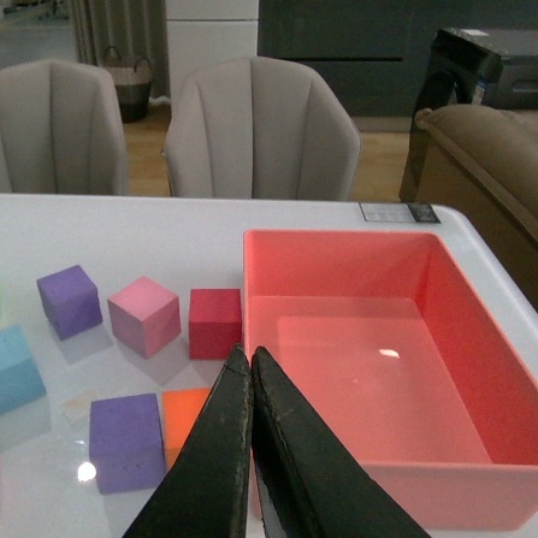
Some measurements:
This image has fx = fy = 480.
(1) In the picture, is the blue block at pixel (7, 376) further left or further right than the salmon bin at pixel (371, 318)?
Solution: left
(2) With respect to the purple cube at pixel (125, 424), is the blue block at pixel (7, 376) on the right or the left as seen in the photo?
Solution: left
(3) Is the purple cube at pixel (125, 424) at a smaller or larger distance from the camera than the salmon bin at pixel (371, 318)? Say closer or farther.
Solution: closer
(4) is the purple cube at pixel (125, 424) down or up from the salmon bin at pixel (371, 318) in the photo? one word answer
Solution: down
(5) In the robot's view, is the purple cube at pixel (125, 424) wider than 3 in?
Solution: nope
